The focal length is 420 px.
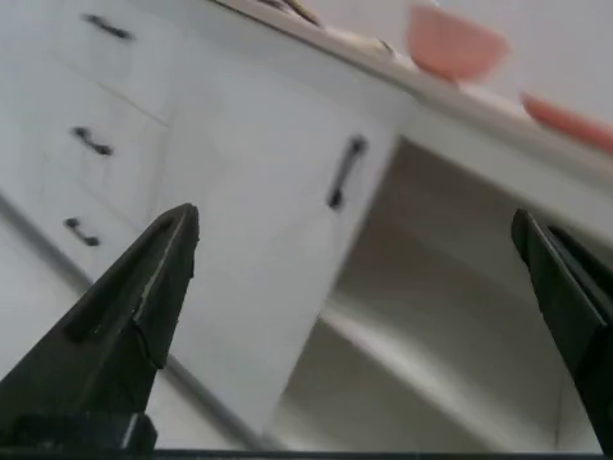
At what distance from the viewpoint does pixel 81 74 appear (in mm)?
838

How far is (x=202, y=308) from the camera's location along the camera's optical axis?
778mm

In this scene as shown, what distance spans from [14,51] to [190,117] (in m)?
0.585

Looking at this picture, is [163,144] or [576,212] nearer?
[576,212]

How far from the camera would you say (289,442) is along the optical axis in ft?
2.479

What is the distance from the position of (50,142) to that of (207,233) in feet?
1.677

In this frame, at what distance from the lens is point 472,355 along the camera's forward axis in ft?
2.304

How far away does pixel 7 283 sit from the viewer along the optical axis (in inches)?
39.77

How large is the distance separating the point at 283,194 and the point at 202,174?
0.547 feet

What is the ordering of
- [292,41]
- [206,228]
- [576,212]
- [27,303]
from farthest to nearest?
[27,303], [206,228], [292,41], [576,212]

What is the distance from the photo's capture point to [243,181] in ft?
2.145

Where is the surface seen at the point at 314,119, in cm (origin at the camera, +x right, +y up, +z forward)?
(1.1, 14.8, 55.9)

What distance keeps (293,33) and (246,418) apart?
0.656m

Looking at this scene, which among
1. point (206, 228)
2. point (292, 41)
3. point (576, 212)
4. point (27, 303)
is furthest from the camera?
point (27, 303)

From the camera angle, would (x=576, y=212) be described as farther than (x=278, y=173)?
No

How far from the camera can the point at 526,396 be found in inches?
25.91

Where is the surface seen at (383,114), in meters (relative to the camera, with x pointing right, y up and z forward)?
(0.094, 0.141, 0.503)

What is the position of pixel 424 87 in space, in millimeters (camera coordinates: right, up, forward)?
(131, 158, 456)

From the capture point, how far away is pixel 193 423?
0.854 metres

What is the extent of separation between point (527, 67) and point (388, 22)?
0.358 meters

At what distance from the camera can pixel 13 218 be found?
1.209m

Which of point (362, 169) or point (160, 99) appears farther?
point (160, 99)

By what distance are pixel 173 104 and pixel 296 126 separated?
254mm
